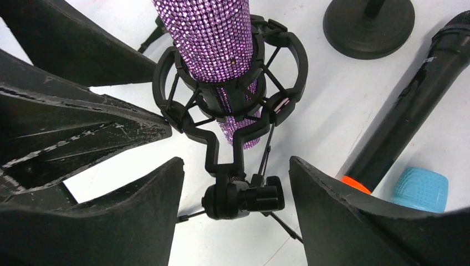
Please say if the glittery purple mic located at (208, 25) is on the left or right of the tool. Left
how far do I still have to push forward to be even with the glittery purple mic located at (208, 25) About 1.7 centimeters
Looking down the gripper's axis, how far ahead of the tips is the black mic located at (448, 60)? About 14.0 centimeters
